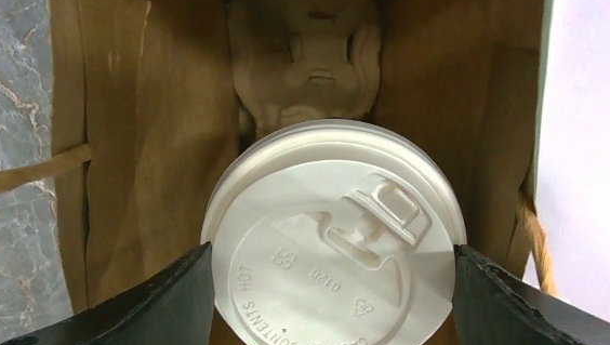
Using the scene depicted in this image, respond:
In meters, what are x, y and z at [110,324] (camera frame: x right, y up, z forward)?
(-0.034, -0.027, 0.084)

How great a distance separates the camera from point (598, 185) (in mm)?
601

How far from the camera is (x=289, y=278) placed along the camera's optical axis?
14.7 centimetres

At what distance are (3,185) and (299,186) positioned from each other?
9.45 inches

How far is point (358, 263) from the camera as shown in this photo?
14.4cm

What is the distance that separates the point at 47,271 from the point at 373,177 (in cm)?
27.8

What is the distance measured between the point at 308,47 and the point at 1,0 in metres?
0.172

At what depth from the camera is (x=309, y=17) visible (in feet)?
0.786

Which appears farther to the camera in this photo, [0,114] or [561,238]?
[561,238]

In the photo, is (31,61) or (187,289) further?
(31,61)

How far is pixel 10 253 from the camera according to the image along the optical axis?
30.6 cm

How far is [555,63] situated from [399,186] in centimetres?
60.7

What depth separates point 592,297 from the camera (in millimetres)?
624

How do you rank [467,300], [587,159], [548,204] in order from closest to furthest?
[467,300], [587,159], [548,204]

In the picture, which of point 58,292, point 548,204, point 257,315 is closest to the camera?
point 257,315

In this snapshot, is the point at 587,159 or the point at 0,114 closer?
the point at 0,114

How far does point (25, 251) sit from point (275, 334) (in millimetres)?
232

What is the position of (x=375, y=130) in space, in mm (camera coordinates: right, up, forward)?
(21, 12, 135)

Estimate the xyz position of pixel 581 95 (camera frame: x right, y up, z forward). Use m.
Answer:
(0.371, 0.103, 0.606)

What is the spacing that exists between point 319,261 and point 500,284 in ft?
0.194

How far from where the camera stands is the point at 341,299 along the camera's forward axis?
0.148 metres

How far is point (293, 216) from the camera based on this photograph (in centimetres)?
14.0

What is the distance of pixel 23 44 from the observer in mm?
283
